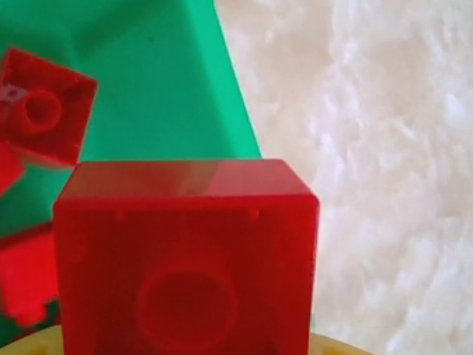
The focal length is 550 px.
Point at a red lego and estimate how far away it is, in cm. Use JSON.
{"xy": [184, 254], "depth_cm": 6.4}
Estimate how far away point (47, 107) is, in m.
0.182
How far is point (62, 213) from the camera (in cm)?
6.2
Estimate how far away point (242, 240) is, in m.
0.064
